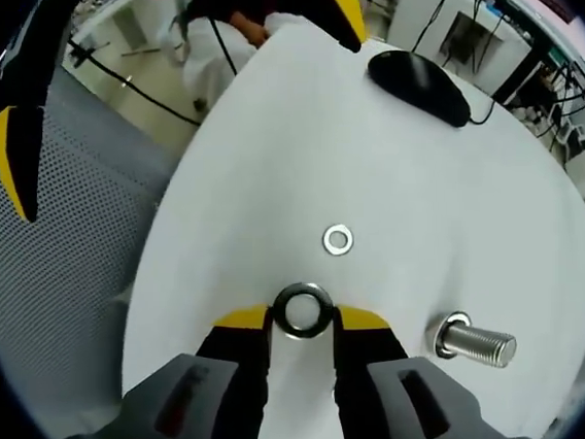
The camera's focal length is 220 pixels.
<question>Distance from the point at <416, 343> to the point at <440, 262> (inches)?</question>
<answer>2.4</answer>
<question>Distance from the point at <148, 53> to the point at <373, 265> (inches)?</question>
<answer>106.6</answer>
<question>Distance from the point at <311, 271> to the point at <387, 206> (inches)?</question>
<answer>2.7</answer>
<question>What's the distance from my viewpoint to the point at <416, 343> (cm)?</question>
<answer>11.6</answer>
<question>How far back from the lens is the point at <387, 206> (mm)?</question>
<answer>139</answer>
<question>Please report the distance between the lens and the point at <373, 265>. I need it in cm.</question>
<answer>13.1</answer>
